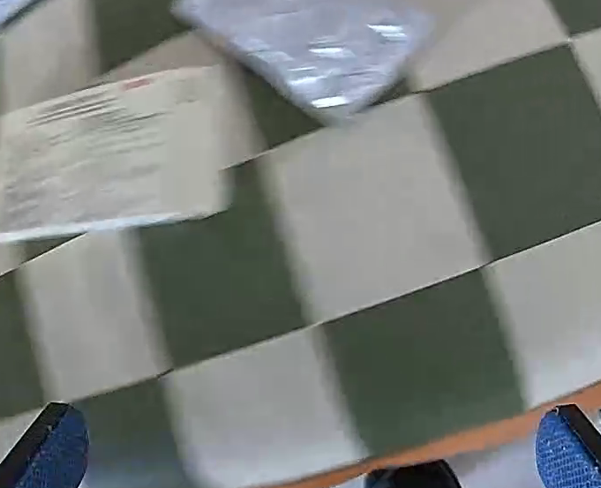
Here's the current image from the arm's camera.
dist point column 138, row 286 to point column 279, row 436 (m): 0.09
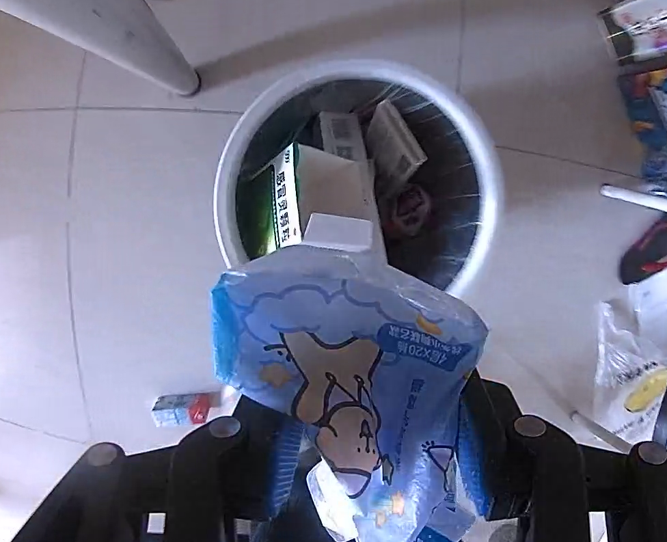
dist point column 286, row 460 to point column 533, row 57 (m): 0.69
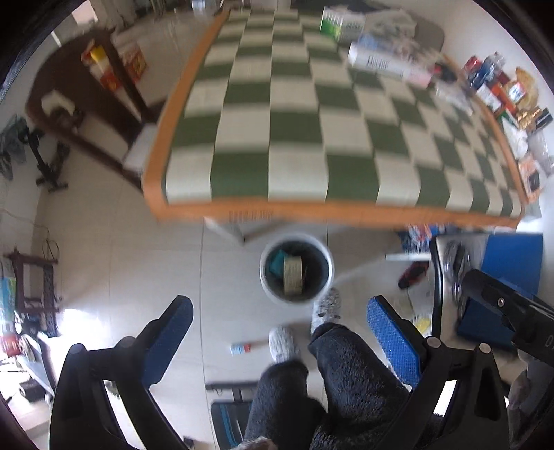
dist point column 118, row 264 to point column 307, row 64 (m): 1.18
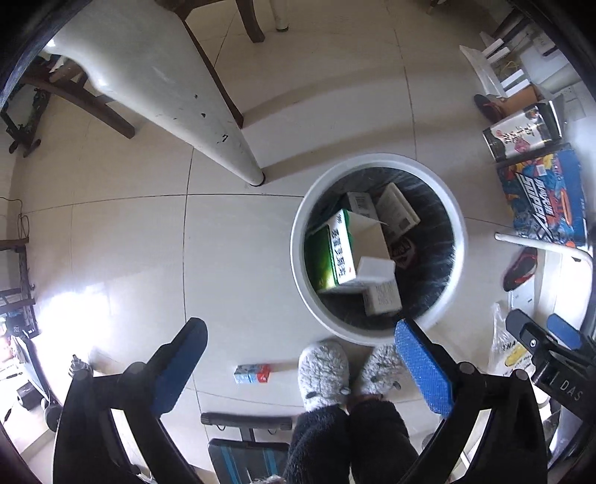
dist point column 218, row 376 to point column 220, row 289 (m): 0.27
